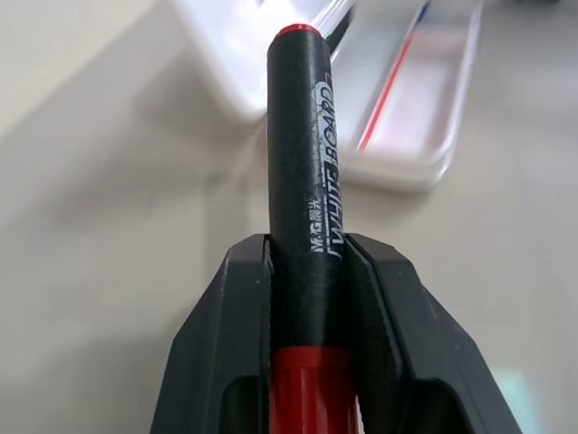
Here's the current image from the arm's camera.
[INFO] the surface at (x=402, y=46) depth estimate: 27.5 centimeters
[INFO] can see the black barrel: yes
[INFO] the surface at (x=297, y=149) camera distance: 10.3 centimeters
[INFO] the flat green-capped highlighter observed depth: not visible
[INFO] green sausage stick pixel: not found
